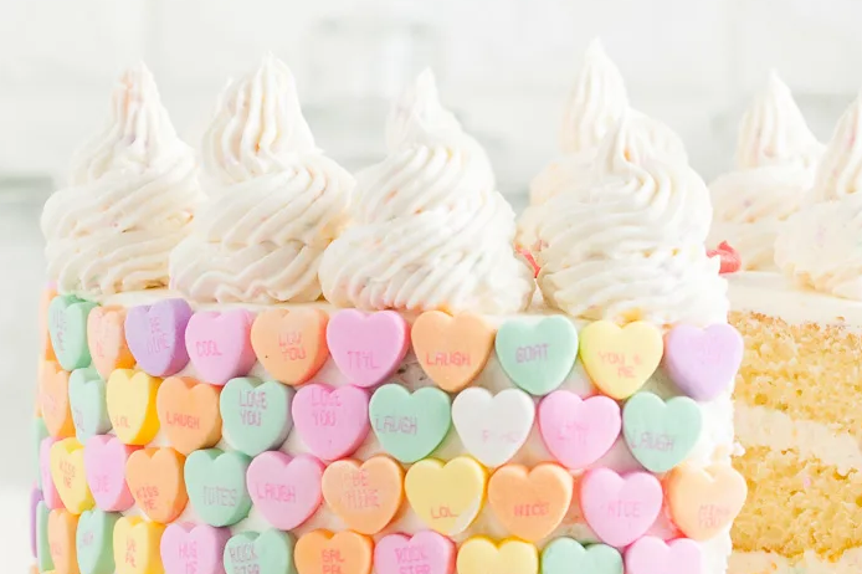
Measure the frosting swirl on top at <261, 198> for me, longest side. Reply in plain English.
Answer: 5 cm.
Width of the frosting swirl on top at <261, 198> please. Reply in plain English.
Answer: roughly 3 cm
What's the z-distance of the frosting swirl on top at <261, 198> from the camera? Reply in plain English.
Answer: Roughly 80 cm from the viewpoint.
